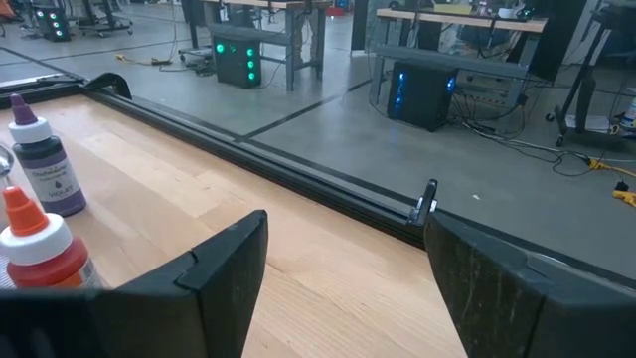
Operator: In this wrist photo, which way must the small bottle at pixel 47,254 be shifted sideways to sit at the horizontal centre?
1. right
2. left
Robot: 1. right
Operator: For the purple bottle at pixel 41,154 to reach the small bottle at pixel 47,254, which depth direction relative to the camera is needed: farther or closer?
1. farther
2. closer
Robot: 2. closer
Operator: Is the purple bottle at pixel 41,154 left of the claw?
1. Yes
2. No
Robot: 1. Yes
